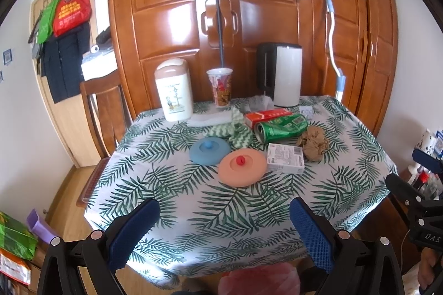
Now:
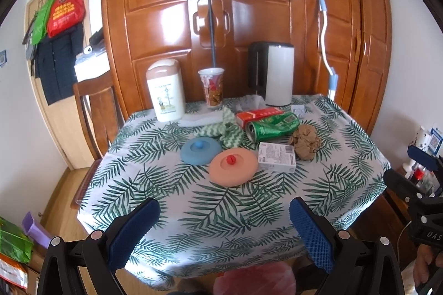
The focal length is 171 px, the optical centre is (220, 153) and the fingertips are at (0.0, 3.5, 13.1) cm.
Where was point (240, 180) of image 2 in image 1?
[250, 181]
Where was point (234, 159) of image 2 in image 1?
[243, 160]
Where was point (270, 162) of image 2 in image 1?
[279, 163]
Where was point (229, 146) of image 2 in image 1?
[238, 147]
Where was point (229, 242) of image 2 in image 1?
[236, 242]
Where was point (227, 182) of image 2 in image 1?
[236, 183]
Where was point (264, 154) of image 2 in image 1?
[273, 155]
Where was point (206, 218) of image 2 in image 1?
[215, 218]
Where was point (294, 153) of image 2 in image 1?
[302, 154]
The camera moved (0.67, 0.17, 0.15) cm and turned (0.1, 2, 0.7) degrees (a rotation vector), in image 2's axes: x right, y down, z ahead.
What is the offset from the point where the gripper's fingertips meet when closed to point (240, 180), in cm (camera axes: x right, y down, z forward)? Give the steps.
Same point in image 1: (250, 181)
Lens distortion: small
With the camera's turn undone = (250, 181) rotated by (-0.1, -2, -0.7) degrees = (244, 181)
Parallax in x = 244 - 240 = 4 px, too small to triangulate
Depth: about 30.8 cm
Right of the camera: about 3.8 cm
Down from the camera: about 4.9 cm
From the fingertips = (right, down, depth) - fingertips = (3.8, 4.9, 30.8) - (0.0, 3.5, 13.1) = (3.8, 1.4, 17.7) cm
Would the fingertips close on that exact spot? no
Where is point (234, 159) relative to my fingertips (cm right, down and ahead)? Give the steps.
Same point in image 1: (243, 160)
Lens distortion: small
With the camera's turn undone = (243, 160) rotated by (-0.1, -2, -0.7) degrees = (237, 160)
Parallax in x = 237 - 234 = 3 px, too small to triangulate
Depth: about 33.1 cm
Right of the camera = (x - centre x) * depth / focal length = (234 - 220) * 33.1 / 171 = 2.7 cm
Down from the camera = (y - centre y) * depth / focal length = (159 - 153) * 33.1 / 171 = 1.2 cm
From the fingertips = (right, down, depth) - fingertips = (2.7, 1.2, 33.1) - (0.0, 3.5, 13.1) = (2.7, -2.3, 20.0) cm
Would the fingertips close on that exact spot? no
